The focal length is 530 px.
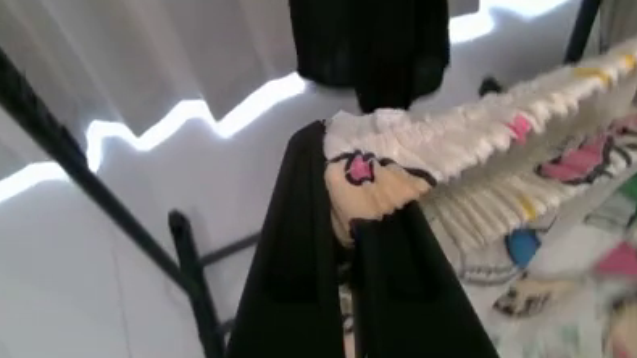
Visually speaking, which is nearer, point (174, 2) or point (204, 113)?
point (174, 2)

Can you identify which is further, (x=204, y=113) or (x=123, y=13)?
(x=204, y=113)

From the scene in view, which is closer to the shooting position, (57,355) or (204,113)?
(57,355)

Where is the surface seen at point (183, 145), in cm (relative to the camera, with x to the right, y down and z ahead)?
(-29.7, -7.2, 111.9)

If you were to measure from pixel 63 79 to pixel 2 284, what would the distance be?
1.383ft

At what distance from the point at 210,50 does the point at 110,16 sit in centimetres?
19.4

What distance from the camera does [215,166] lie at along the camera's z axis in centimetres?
108.7

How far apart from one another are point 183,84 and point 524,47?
0.739 m

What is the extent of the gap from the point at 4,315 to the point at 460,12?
3.701 feet

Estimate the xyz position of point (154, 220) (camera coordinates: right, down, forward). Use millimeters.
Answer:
(-336, 84, 1042)

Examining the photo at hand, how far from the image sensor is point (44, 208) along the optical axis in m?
1.066

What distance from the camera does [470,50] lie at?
3.809 ft

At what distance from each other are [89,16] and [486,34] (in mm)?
835

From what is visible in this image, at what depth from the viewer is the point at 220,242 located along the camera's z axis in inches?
39.50

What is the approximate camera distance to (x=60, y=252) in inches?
39.99

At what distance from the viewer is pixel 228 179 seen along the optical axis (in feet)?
3.514

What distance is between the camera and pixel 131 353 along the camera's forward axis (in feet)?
2.964

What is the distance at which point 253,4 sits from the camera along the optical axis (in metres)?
0.964

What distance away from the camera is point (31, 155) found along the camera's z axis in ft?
3.306

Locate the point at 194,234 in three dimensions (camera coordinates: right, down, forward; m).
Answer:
(-0.247, 0.110, 1.019)

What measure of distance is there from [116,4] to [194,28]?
14.3cm
